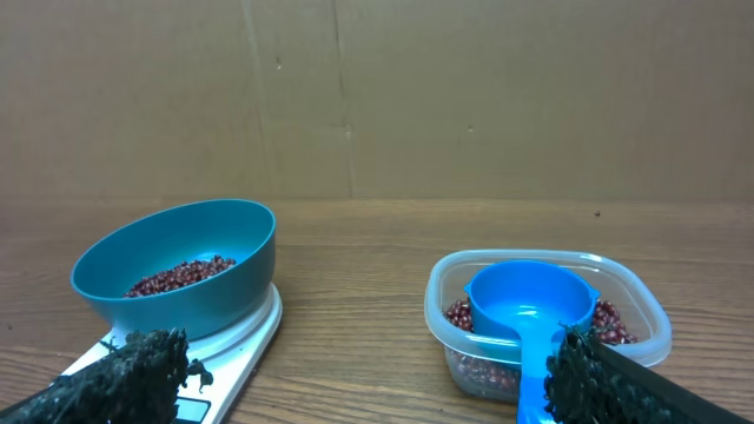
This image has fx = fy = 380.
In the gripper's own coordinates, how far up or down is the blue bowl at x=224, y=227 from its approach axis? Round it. For the arm to point straight at the blue bowl at x=224, y=227, its up/down shift in the gripper's own frame is 5 in down.
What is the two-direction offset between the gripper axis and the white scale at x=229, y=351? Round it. The sideways and vertical offset from the gripper's axis to the white scale at x=229, y=351 is 5 in left and 7 in down.
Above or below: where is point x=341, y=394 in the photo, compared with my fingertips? Point x=341, y=394 appears below the fingertips in the photo.
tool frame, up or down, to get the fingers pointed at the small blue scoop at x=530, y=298 In the gripper's frame, the vertical direction toward the small blue scoop at x=530, y=298 is down.
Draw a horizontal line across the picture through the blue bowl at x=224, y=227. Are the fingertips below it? Yes.
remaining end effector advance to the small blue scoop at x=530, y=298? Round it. 8 in along the approach axis.
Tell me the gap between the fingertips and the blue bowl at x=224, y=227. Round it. The blue bowl at x=224, y=227 is 14 in away.
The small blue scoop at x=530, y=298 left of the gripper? No
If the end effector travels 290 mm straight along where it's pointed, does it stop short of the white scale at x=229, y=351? No
